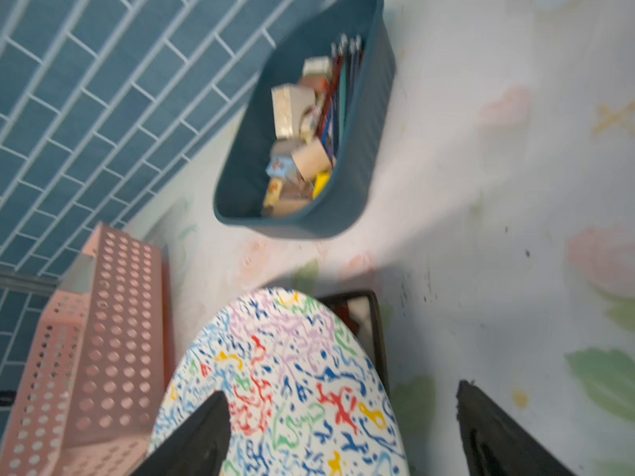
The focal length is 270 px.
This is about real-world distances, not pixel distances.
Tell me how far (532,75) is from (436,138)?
0.264ft

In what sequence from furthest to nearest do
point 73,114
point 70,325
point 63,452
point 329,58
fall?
1. point 73,114
2. point 70,325
3. point 329,58
4. point 63,452

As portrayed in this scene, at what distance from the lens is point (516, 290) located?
6.25 inches

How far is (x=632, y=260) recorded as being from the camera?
13.2 cm

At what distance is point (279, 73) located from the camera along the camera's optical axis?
0.351 m

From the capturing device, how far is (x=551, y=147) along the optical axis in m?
0.177

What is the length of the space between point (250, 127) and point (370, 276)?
0.728ft

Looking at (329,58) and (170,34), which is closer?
(329,58)

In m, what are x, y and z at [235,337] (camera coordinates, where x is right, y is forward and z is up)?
(-0.074, 0.250, -0.086)

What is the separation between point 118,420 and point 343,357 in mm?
247

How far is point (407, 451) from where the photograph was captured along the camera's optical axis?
0.536 feet

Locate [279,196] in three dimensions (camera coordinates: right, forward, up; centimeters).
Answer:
(-4.1, 30.9, 4.3)

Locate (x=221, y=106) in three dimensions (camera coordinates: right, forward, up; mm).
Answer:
(-180, 532, 233)

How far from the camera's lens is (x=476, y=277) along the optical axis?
0.176 m

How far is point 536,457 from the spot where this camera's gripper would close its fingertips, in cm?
5.7

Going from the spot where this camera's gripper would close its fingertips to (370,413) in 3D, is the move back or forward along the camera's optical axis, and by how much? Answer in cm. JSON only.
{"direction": "forward", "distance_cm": 5.6}

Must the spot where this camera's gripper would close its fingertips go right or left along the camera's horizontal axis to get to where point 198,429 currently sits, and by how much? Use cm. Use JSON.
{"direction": "left", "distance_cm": 4.1}

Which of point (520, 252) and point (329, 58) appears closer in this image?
point (520, 252)

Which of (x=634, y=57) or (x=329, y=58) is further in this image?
(x=329, y=58)

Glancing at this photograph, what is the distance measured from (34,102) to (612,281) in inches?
29.82

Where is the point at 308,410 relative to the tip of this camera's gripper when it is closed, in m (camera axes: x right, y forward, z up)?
(-0.013, 0.086, -0.056)

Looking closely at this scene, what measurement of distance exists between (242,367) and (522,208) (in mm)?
246

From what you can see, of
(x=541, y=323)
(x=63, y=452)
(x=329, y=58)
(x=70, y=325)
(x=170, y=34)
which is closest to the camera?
(x=541, y=323)

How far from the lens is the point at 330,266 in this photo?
0.834ft

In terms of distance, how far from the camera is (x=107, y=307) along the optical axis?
0.325 m

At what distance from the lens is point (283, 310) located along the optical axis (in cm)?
22.3

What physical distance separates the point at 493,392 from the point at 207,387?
0.763ft
